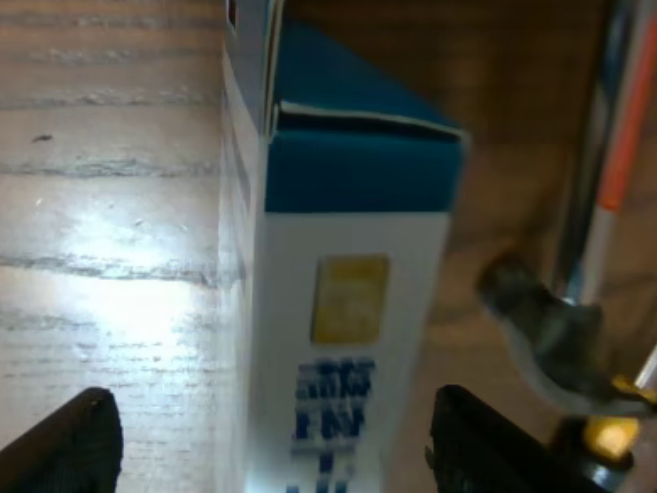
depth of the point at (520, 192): 0.146 m
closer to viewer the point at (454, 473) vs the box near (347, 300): The box near (347, 300)
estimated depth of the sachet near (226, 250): Not in frame
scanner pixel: Scanner not visible
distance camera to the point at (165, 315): 0.153 m
